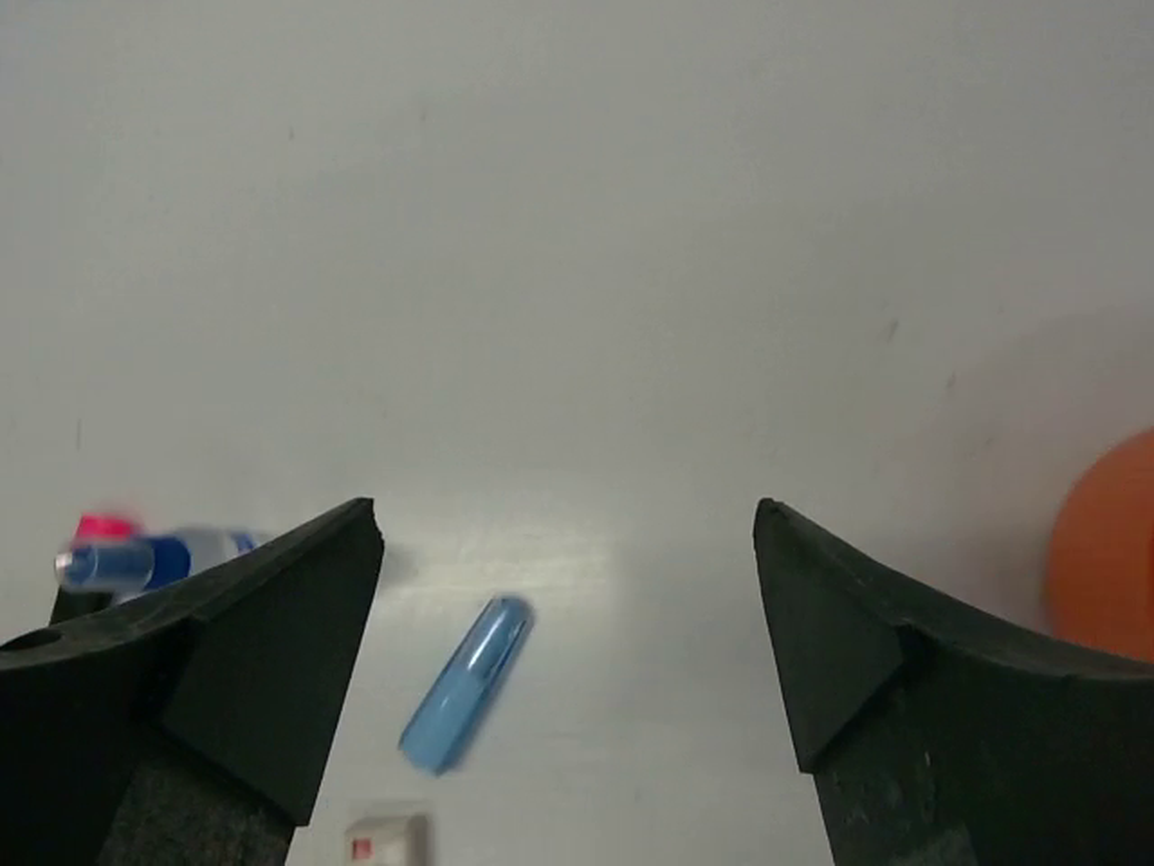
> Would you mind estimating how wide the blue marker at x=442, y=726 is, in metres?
0.027 metres
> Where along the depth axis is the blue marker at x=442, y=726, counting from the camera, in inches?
12.5 inches
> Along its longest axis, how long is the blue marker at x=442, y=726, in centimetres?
8.5 centimetres
